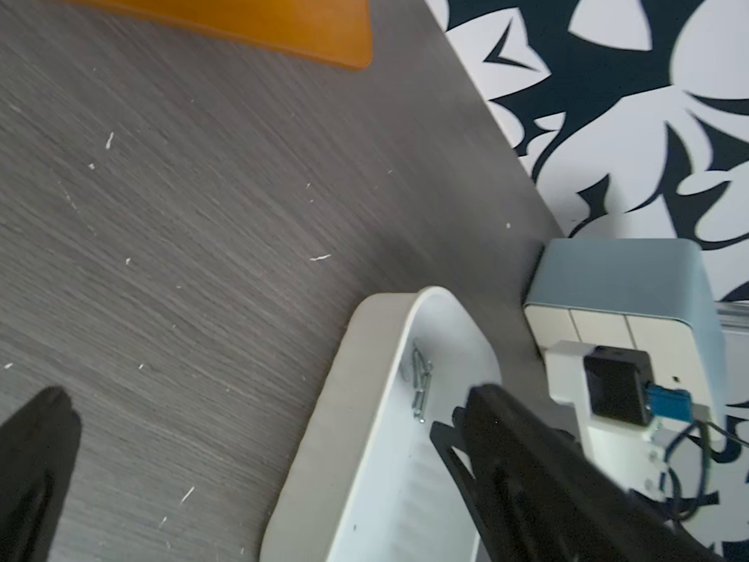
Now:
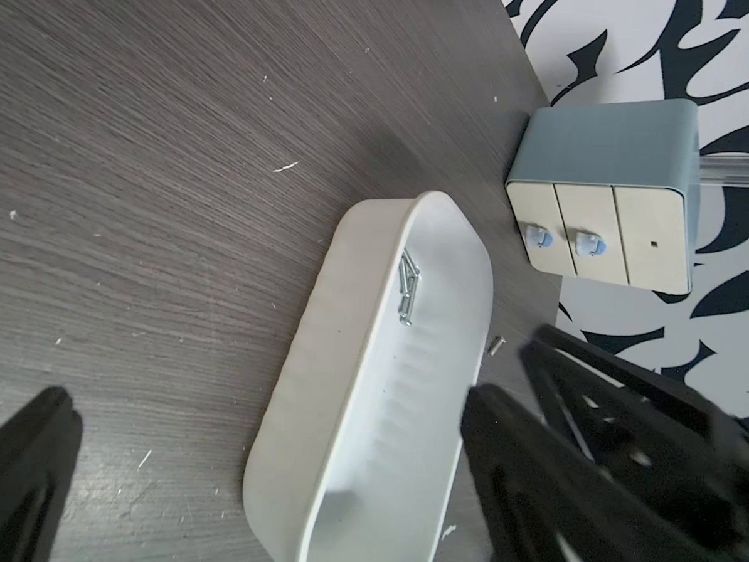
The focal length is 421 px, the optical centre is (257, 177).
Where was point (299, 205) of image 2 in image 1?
[330, 291]
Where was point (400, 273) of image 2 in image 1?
[414, 365]
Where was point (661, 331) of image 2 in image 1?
[715, 496]
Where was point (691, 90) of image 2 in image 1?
[700, 234]
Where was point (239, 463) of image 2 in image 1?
[261, 526]
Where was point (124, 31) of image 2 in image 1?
[214, 143]
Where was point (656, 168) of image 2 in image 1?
[665, 300]
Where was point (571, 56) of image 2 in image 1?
[580, 195]
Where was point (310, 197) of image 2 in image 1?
[338, 285]
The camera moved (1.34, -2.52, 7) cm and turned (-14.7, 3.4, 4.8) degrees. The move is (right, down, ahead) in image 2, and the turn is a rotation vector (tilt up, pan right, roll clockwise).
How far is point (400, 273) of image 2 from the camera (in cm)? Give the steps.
In image 1: (414, 365)
Lens distortion: small, but non-square pixels can throw off triangulation
Depth by eye ≈ 37.1 cm
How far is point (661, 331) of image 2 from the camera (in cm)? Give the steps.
In image 1: (715, 496)
Lens distortion: small, but non-square pixels can throw off triangulation
Depth by eye ≈ 66.9 cm
